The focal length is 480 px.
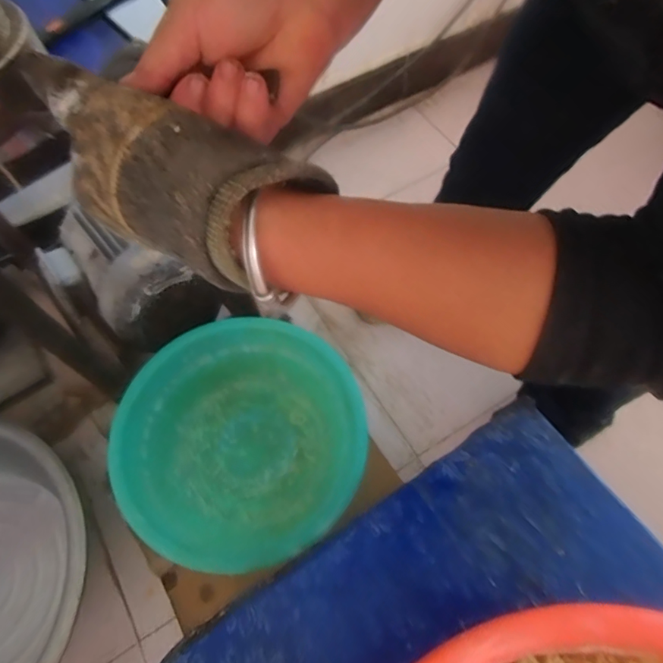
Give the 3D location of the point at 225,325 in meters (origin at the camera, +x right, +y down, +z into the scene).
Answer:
(-0.204, -0.011, 0.931)

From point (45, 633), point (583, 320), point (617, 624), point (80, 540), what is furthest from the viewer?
point (45, 633)

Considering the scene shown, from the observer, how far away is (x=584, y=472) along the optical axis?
528 millimetres

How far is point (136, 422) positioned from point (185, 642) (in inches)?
17.84

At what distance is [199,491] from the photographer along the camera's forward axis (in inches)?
37.08

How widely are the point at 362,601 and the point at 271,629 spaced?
0.09m

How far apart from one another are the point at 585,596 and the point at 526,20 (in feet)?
2.15

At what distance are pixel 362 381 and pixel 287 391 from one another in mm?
169

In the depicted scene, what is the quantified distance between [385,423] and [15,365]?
83.0 centimetres

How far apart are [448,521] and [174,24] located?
48.1cm

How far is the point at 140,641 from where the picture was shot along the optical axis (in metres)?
0.86

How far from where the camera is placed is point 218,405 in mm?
1015

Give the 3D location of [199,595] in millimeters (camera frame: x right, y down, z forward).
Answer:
(-240, 482, 883)

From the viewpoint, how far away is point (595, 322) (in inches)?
8.08

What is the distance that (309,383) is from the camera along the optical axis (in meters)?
1.02

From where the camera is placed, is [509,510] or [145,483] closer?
[509,510]

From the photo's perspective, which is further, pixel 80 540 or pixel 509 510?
pixel 80 540

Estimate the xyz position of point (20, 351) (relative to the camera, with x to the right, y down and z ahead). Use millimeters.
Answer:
(-696, 45, 1083)

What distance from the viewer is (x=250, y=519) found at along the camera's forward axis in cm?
90.4

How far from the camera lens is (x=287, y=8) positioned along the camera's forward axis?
0.772ft

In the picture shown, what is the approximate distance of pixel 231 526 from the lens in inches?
35.29

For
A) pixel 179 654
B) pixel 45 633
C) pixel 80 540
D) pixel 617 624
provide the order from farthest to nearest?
1. pixel 45 633
2. pixel 80 540
3. pixel 179 654
4. pixel 617 624
